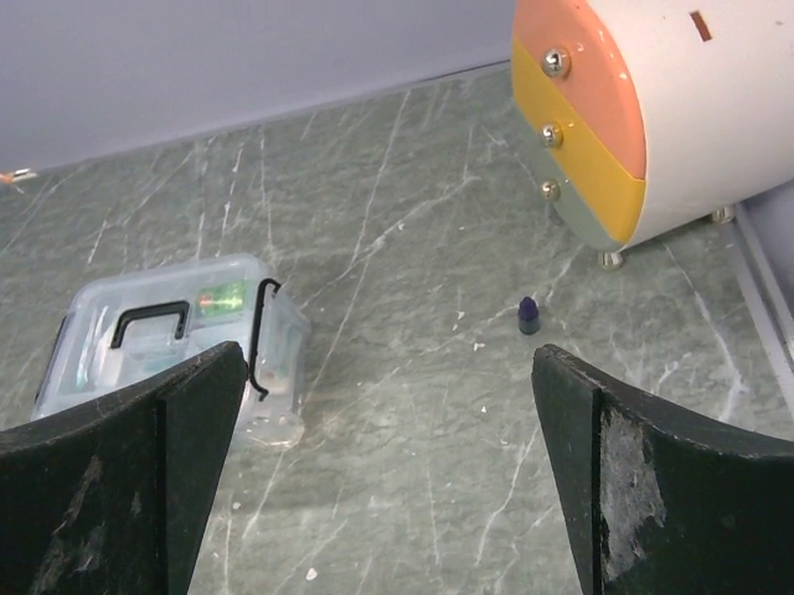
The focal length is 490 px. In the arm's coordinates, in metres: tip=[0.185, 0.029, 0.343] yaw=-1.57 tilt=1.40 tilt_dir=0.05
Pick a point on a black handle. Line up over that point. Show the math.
Black handle: at (180, 309)
Going straight down, the gripper lands at: (501, 493)
Offset right in the picture ≈ -0.271 m
Offset up in the picture ≈ 0.152 m
Picture right, in the arm's axes = (cos(yaw), sin(yaw)) = (cos(-1.57), sin(-1.57)) = (0.001, -1.000)
Picture up, in the arm's axes = (-sin(yaw), cos(yaw)) = (1.000, 0.001)
Move = offset right × picture right + offset up × picture up = -0.271 × (0.001, -1.000) + 0.152 × (1.000, 0.001) = (0.152, 0.271) m
Goal = tip + move = (0.185, 0.029) + (0.152, 0.271) = (0.337, 0.300) m
Length of the move = √(0.152² + 0.271²) = 0.311 m
Lined up before the move (within 0.02 m)? 0.311 ≥ 0.02, so no
